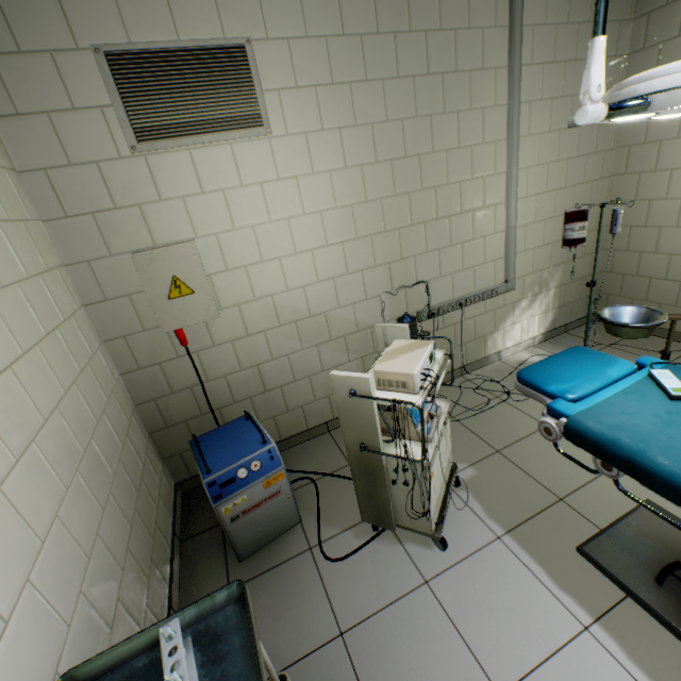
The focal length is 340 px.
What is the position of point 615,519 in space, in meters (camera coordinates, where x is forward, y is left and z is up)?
(1.91, -1.54, -1.00)

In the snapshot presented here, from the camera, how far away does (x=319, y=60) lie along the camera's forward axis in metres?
2.17

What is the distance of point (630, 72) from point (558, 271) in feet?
5.97

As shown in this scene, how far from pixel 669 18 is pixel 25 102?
4.65 metres

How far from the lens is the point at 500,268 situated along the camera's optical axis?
10.8 feet

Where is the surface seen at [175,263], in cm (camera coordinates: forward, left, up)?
(208, 101, 47)

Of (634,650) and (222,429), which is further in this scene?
(222,429)

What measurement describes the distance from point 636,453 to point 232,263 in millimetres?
2351

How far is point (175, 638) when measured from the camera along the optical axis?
3.10 feet

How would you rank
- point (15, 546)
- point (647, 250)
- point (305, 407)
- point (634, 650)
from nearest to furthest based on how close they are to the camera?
point (15, 546)
point (634, 650)
point (305, 407)
point (647, 250)

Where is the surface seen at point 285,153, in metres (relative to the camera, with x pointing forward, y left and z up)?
(2.27, 0.36, 1.24)

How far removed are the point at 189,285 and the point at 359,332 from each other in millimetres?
1378

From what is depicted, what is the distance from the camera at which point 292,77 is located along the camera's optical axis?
2143mm

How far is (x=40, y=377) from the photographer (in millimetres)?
1397

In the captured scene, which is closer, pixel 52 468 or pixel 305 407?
pixel 52 468

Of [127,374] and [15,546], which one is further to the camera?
[127,374]

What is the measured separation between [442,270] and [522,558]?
2169mm

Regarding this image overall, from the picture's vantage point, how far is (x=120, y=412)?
210cm

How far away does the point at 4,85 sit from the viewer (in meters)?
1.69

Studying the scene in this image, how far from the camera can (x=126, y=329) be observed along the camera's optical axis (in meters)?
2.23

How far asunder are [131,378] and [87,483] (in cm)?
99

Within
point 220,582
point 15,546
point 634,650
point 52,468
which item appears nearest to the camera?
point 15,546

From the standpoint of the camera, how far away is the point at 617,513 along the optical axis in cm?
197
